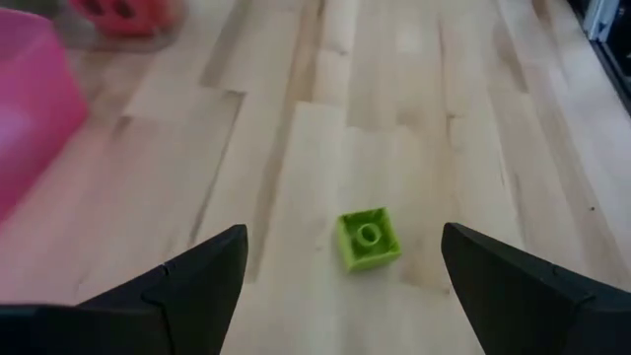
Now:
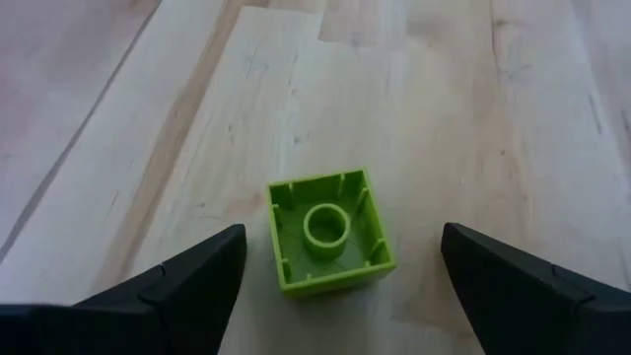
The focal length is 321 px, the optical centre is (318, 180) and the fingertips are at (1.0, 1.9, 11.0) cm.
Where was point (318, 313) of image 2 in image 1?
[362, 279]
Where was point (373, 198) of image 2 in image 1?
[389, 221]
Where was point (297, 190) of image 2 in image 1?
[352, 218]
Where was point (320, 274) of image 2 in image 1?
[368, 257]
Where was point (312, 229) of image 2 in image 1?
[359, 237]
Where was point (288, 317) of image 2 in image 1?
[345, 283]
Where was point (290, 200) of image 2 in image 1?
[348, 223]
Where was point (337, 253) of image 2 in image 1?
[372, 249]
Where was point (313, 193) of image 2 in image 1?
[360, 219]
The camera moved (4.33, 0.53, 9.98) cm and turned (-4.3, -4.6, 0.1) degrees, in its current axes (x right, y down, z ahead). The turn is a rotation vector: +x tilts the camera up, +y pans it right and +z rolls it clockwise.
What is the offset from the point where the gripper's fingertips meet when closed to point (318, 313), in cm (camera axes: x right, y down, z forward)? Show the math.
Match in image 1: (362, 279)
Lens distortion: small
Without the rotation = (362, 279) rotated by (4.3, 4.6, -0.1) degrees = (388, 254)
Shift in x = 388 − 318 = 70 px
Pixels from centre = 388 − 318 = 70 px
Depth = (focal length × move right − pixels from centre × move ahead) / shift = (321 × 4.33 − 70 × 9.98) / 70 = (1389.93 − 698.6) / 70 = 691.33 / 70 = 9.9 cm
Right of the camera = (x − centre x) × depth / focal length = (318 − 318) × 9.9 / 321 = 0.0 cm
Down from the camera = (y − centre y) × depth / focal length = (313 − 180) × 9.9 / 321 = 4.1 cm
From the fingertips = (right, down, depth) − fingertips = (0.0, 4.1, 9.9) − (1.0, 1.9, 11.0) = (-1.0, 2.2, -1.1) cm
Between the fingers? maybe
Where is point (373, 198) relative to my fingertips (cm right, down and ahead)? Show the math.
Match in image 1: (389, 221)
Lens distortion: small
Without the rotation = (389, 221) rotated by (4.3, 4.6, -0.1) degrees = (416, 197)
Shift in x = 416 − 373 = 43 px
Pixels from centre = 416 − 318 = 98 px
Depth = (focal length × move right − pixels from centre × move ahead) / shift = (321 × 4.33 − 98 × 9.98) / 43 = (1389.93 − 978.04) / 43 = 411.89 / 43 = 9.6 cm
Right of the camera = (x − centre x) × depth / focal length = (373 − 318) × 9.6 / 321 = 1.6 cm
Down from the camera = (y − centre y) × depth / focal length = (198 − 180) × 9.6 / 321 = 0.5 cm
From the fingertips = (right, down, depth) − fingertips = (1.6, 0.5, 9.6) − (1.0, 1.9, 11.0) = (0.6, -1.4, -1.4) cm
Between the fingers? maybe
